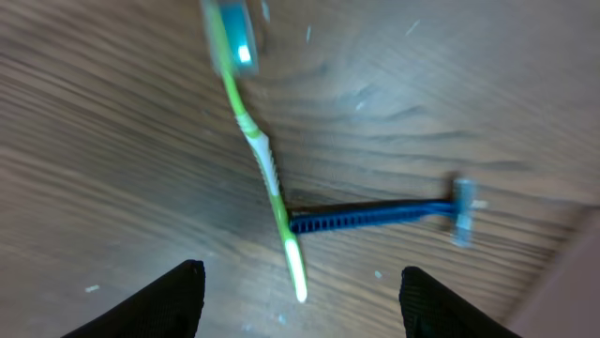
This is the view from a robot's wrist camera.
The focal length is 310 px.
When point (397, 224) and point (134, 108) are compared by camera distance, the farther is point (397, 224).
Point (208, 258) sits 20.6 centimetres from the camera.
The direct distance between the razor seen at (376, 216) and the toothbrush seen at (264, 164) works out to 7.7 centimetres.
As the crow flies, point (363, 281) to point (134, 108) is 18.6 centimetres.
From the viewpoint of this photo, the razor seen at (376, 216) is 19.2 centimetres away.
